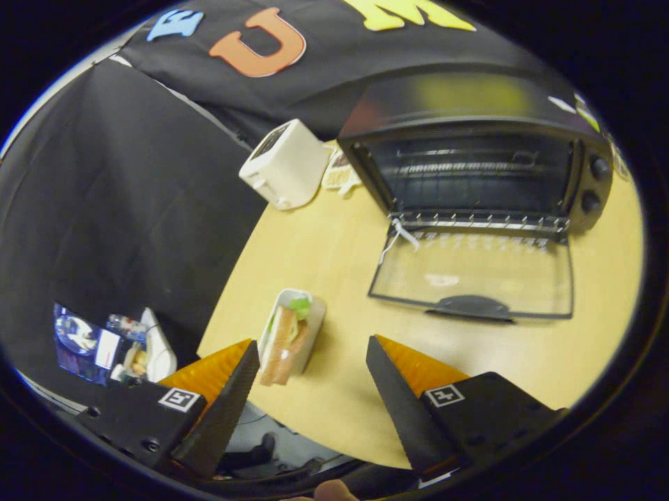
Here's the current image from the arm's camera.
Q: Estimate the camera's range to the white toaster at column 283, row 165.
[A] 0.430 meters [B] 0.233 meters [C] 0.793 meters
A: A
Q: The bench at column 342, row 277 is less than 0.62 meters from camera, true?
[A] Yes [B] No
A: A
